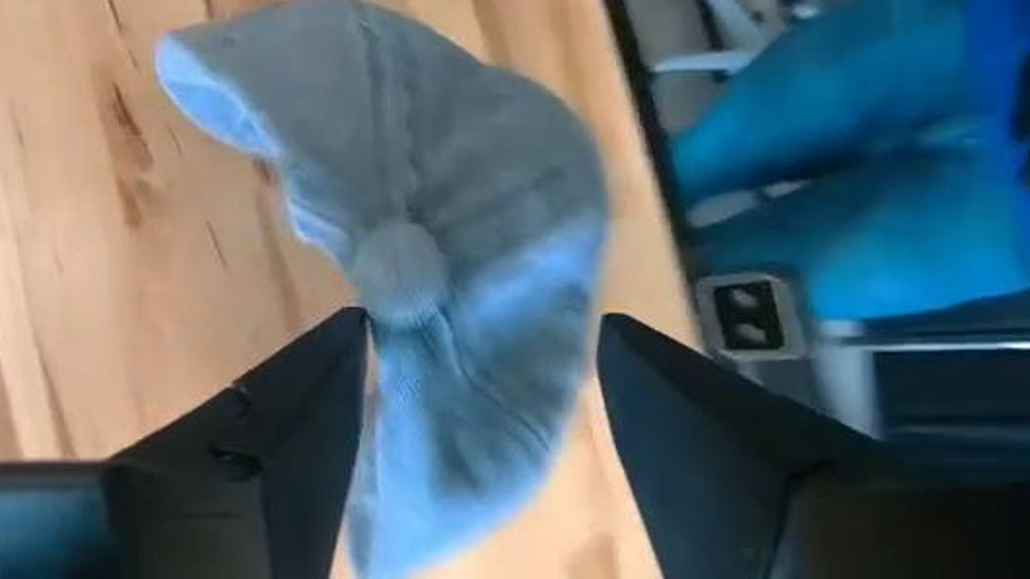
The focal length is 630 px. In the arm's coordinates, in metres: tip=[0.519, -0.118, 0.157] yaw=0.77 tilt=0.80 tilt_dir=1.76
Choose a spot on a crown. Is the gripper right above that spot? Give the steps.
Crown: at (438, 249)
Where the gripper would land: (443, 357)
Offset right in the picture ≈ -0.004 m
Offset up in the picture ≈ 0.020 m
Picture right, in the arm's axes = (cos(yaw), sin(yaw)) = (cos(0.77), sin(0.77)) = (0.718, 0.696)
Picture up, in the arm's axes = (-sin(yaw), cos(yaw)) = (-0.696, 0.718)
Move = offset right × picture right + offset up × picture up = -0.004 × (0.718, 0.696) + 0.020 × (-0.696, 0.718) = (-0.017, 0.012) m
New position = tip + move = (0.519, -0.118) + (-0.017, 0.012) = (0.502, -0.106) m
Length of the move = √((-0.017)² + 0.012²) = 0.021 m
Lined up (within 0.02 m)? 0.021 ≥ 0.02, so no
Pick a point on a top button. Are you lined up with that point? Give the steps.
Top button: at (399, 259)
Where the gripper would land: (443, 357)
Offset right in the picture ≈ -0.012 m
Offset up in the picture ≈ 0.017 m
Picture right, in the arm's axes = (cos(yaw), sin(yaw)) = (cos(0.77), sin(0.77)) = (0.718, 0.696)
Picture up, in the arm's axes = (-sin(yaw), cos(yaw)) = (-0.696, 0.718)
Move = offset right × picture right + offset up × picture up = -0.012 × (0.718, 0.696) + 0.017 × (-0.696, 0.718) = (-0.020, 0.004) m
New position = tip + move = (0.519, -0.118) + (-0.020, 0.004) = (0.499, -0.114) m
Length of the move = √((-0.020)² + 0.004²) = 0.02040 m
Lined up (within 0.02 m)? 0.02040 ≥ 0.02, so no
